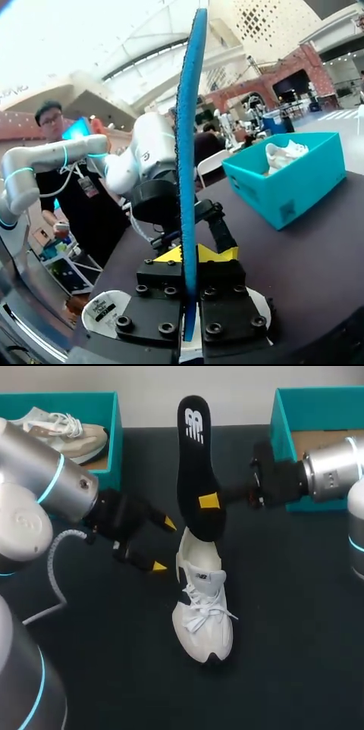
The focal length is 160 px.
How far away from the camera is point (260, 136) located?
4.331 meters

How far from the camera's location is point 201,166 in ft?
5.531

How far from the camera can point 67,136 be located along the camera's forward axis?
4.112 ft

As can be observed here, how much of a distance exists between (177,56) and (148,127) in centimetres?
786.5

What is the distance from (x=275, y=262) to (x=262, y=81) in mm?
6914

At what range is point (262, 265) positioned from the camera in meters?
0.256

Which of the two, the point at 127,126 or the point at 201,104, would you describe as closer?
the point at 201,104

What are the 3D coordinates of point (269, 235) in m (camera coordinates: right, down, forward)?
(0.205, 0.126, 0.320)

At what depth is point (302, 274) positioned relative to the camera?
7.02 inches

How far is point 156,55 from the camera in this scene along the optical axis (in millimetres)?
5647

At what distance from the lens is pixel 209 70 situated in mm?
5631

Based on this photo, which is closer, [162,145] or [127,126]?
[162,145]

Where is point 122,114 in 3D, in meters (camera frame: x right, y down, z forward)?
(-2.731, -3.077, 6.442)

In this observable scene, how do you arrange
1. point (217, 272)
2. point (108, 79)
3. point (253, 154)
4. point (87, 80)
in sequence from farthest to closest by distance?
point (108, 79)
point (87, 80)
point (253, 154)
point (217, 272)

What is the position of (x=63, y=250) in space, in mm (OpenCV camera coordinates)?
(-1483, 823, 1430)

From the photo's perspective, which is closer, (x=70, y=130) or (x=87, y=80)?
(x=70, y=130)

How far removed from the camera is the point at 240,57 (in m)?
4.825

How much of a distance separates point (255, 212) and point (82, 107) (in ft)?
22.829

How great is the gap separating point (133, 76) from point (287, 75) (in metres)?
6.568

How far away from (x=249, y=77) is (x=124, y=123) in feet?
19.278

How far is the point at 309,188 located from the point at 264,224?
0.151m

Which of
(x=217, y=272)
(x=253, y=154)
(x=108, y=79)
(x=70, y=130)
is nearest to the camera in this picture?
(x=217, y=272)

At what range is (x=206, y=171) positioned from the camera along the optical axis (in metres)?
1.729
